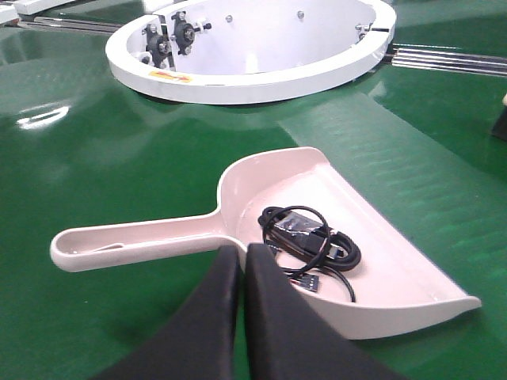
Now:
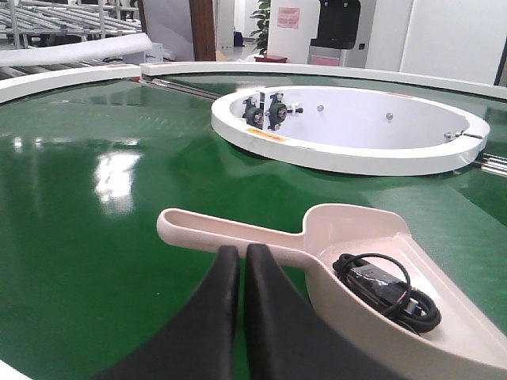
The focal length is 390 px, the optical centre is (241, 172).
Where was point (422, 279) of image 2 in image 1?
[342, 210]
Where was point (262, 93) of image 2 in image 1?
[162, 16]
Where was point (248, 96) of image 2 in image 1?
[146, 25]
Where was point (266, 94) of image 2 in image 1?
[166, 16]
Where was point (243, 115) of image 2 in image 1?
[146, 48]
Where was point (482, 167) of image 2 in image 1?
[393, 60]
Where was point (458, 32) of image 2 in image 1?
out of view
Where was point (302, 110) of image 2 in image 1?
[210, 25]
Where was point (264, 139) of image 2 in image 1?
[171, 83]
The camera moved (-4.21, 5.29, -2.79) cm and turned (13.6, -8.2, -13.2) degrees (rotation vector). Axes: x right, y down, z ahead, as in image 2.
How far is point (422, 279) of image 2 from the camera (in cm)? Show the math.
In image 1: (342, 210)
Lens distortion: small
Without the rotation = (342, 210) rotated by (-13.6, 8.2, 13.2) degrees = (388, 344)
Parallax in y = 344 − 279 = 65 px
Pixels from centre = 344 − 172 = 172 px
Depth = (focal length × move down − pixels from centre × move ahead) ÷ parallax = (390 × 5.29 − 172 × (-2.79)) ÷ 65 = (2063.1 − (-479.88)) ÷ 65 = 2542.98 ÷ 65 = 39.1 cm
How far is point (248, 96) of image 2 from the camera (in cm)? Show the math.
In image 1: (146, 25)
Lens distortion: small
Without the rotation = (146, 25) rotated by (-13.6, 8.2, 13.2) degrees = (230, 115)
Parallax in y = 115 − 96 = 19 px
Pixels from centre = 115 − 172 = -57 px
Depth = (focal length × move down − pixels from centre × move ahead) ÷ parallax = (390 × 5.29 − (-57) × (-2.79)) ÷ 19 = (2063.1 − 159.03) ÷ 19 = 1904.07 ÷ 19 = 100.2 cm
